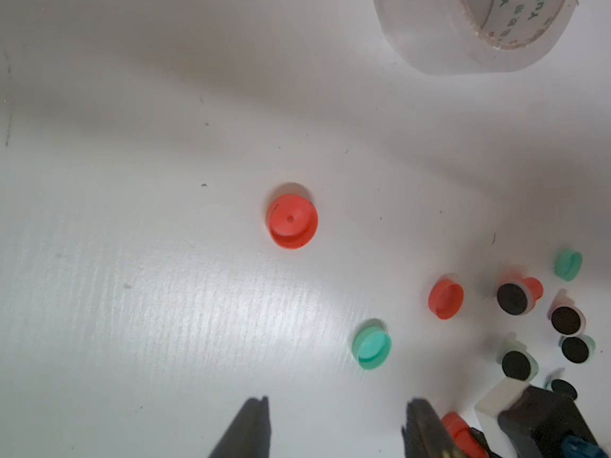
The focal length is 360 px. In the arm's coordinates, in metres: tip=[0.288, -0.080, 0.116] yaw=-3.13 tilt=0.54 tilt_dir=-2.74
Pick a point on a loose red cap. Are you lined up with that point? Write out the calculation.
Loose red cap: pixel (292, 222)
Going straight down, the gripper lands at: (242, 272)
Error right in the image ≈ 0.027 m
Error up in the image ≈ 0.022 m
Image right, in the arm's axes = (cos(yaw), sin(yaw)) = (cos(-3.13), sin(-3.13)) = (-1.000, -0.012)
Image up, in the arm's axes = (-sin(yaw), cos(yaw)) = (0.012, -1.000)
Move = error right × image right + error up × image up = 0.027 × (-1.000, -0.012) + 0.022 × (0.012, -1.000) = (-0.027, -0.022) m
Goal = tip + move = (0.288, -0.080) + (-0.027, -0.022) = (0.261, -0.102) m
Length of the move = √((-0.027)² + (-0.022)²) = 0.035 m
Lined up (within 0.02 m)? 0.035 ≥ 0.02, so no
